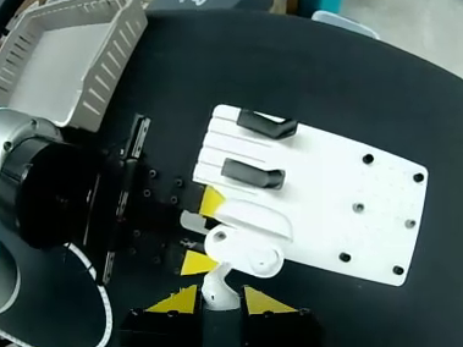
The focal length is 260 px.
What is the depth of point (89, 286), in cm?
32.7
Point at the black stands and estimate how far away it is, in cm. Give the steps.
Location: (253, 174)
Edge pixels: (221, 167), (282, 182)
Size in the image = sqrt((282 - 221)**2 + (182 - 167)**2) = 63 px
True size ~ 6.7 cm
Depth = focal length * true size / size in the image = 260 * 6.7 / 63 = 27.7 cm
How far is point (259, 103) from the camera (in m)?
0.32
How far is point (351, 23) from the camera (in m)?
0.84
